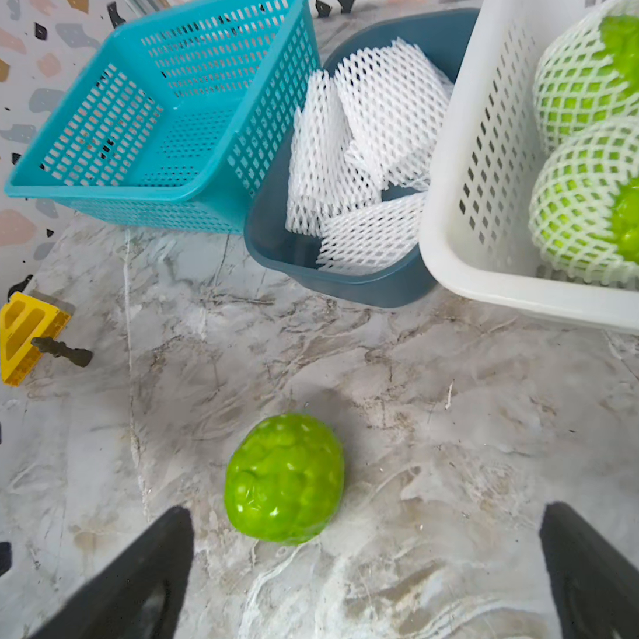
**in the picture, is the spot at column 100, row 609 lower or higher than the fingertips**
Lower

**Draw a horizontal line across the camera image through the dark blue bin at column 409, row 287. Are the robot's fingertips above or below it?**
Below

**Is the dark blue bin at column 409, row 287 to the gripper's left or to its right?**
Right

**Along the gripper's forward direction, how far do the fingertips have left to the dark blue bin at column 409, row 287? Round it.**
About 0.19 m

